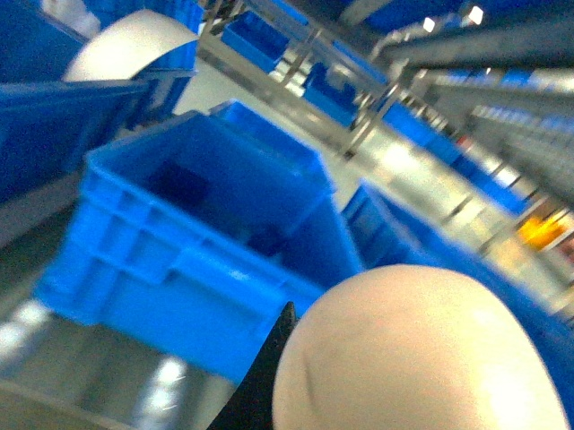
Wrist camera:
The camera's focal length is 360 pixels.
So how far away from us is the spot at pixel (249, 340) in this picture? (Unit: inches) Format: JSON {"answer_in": 14.3}
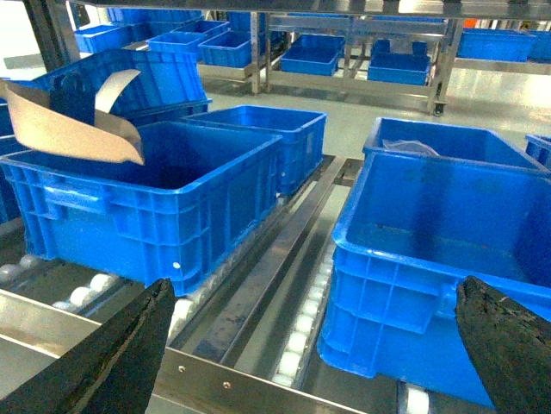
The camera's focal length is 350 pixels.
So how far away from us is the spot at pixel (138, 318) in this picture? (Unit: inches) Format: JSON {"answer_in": 3.0}
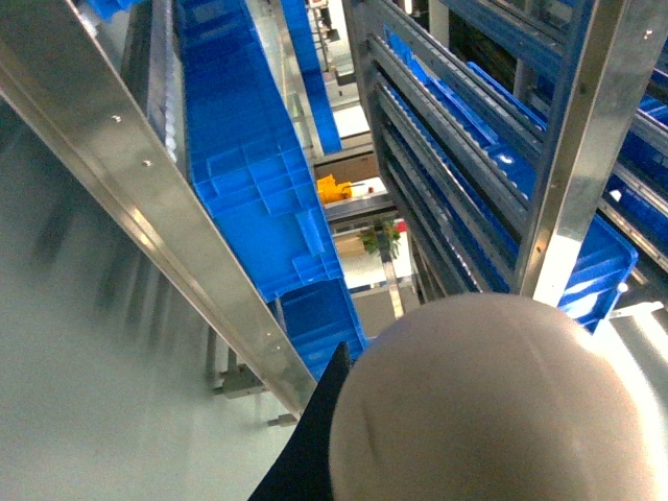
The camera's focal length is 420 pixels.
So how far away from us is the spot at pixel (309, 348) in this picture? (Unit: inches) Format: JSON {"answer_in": 37.3}
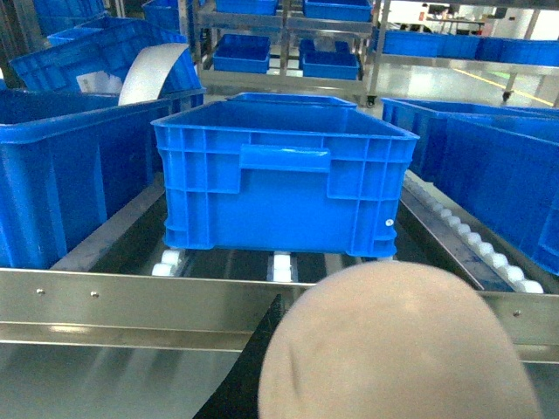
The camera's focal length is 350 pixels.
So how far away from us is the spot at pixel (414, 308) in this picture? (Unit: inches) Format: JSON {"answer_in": 3.1}
